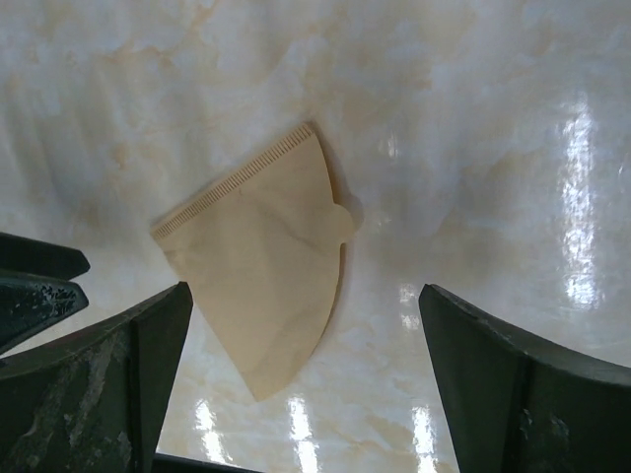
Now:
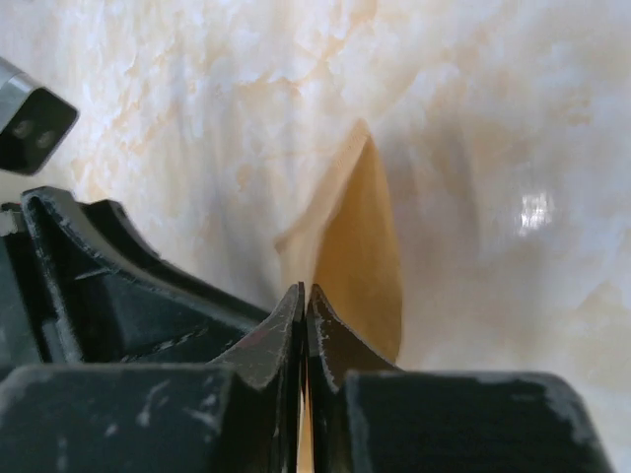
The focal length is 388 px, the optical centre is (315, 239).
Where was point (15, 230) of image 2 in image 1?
out of view
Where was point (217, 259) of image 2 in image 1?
[106, 243]
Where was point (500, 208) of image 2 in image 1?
[373, 160]
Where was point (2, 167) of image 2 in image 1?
out of view
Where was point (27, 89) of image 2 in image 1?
out of view
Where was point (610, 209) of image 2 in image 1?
[450, 153]
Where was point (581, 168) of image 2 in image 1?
[428, 122]
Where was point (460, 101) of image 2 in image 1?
[330, 69]
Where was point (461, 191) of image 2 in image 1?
[341, 149]
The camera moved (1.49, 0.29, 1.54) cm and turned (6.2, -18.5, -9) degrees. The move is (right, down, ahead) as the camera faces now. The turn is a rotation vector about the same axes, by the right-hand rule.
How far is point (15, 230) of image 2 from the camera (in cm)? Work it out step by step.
Same point in image 1: out of view, so can't triangulate
Depth by eye ≈ 14.9 cm
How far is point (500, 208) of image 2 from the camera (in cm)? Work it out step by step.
Same point in image 1: (373, 160)
Lens distortion: small
Corrected for the turn = (373, 160) rotated by (-6.2, 18.5, 9) degrees = (520, 218)
Parallax in x = 520 − 500 = 20 px
Pixels from centre = 520 − 315 = 205 px
Depth = (focal length × move right − pixels from centre × move ahead) ÷ parallax = (388 × 1.49 − 205 × 1.54) ÷ 20 = (578.12 − 315.7) ÷ 20 = 262.42 ÷ 20 = 13.1 cm
